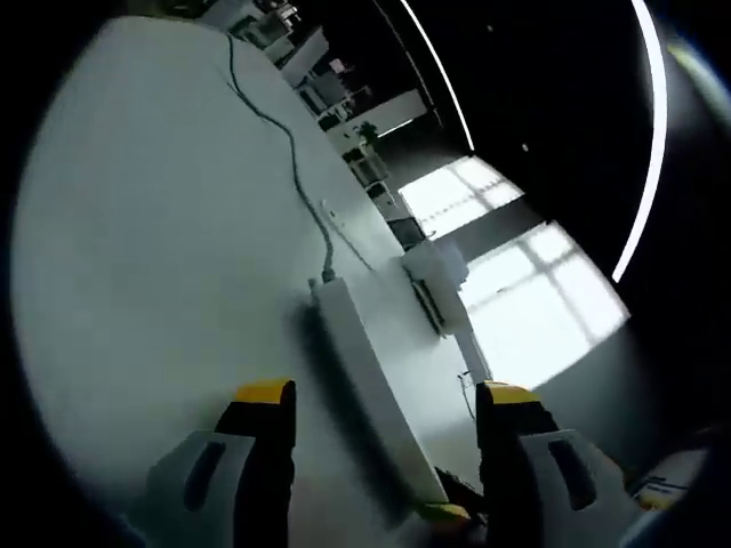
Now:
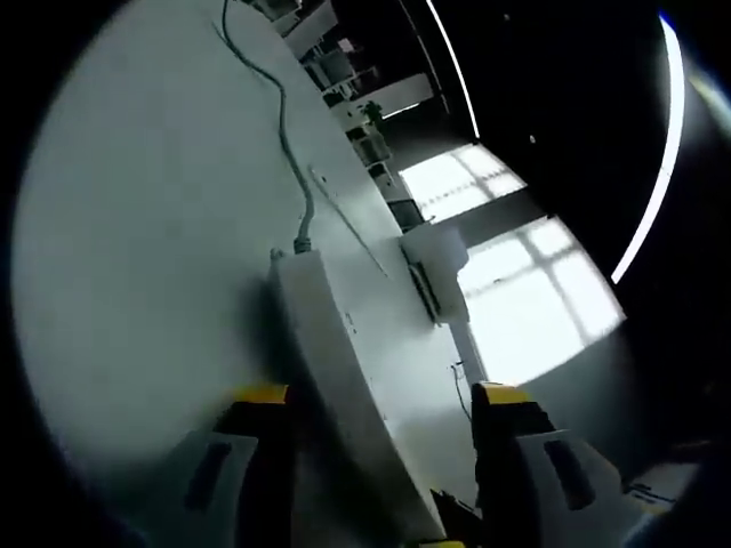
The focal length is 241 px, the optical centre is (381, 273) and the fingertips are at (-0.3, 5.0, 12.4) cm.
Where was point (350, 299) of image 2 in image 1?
[365, 319]
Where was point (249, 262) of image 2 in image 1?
[285, 291]
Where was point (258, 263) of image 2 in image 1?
[294, 291]
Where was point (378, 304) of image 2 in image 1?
[386, 321]
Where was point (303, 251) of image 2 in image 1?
[330, 280]
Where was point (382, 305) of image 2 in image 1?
[389, 322]
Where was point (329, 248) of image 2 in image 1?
[341, 273]
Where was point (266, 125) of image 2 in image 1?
[279, 169]
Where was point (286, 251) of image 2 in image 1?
[318, 281]
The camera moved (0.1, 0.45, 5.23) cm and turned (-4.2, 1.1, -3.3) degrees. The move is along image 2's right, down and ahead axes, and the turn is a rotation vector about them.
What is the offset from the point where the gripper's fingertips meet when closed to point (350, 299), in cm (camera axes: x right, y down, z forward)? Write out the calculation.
Same point in image 1: (365, 319)
Lens distortion: small
With the camera's turn undone = (365, 319) rotated by (4.2, -1.1, 3.3) degrees = (358, 300)
Parallax in x = 358 - 350 = 8 px, too small to triangulate
Depth: about 26.6 cm
Right of the camera = (x - centre x) * depth / focal length = (350 - 381) * 26.6 / 241 = -3.4 cm
Down from the camera = (y - centre y) * depth / focal length = (299 - 273) * 26.6 / 241 = 2.9 cm
From the fingertips = (right, down, depth) - fingertips = (-3.4, 2.9, 26.6) - (-0.3, 5.0, 12.4) = (-3.1, -2.1, 14.2) cm
Between the fingers? no
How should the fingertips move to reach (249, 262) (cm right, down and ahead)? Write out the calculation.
Same point in image 1: (285, 291)
Lens distortion: too large to triangulate
Depth: about 13.4 cm
Right of the camera: about -8.2 cm
Down from the camera: about -0.7 cm
From the fingertips = (right, down, depth) - fingertips = (-8.2, -0.7, 13.4) - (-0.3, 5.0, 12.4) = (-7.9, -5.7, 1.0) cm
Between the fingers? no
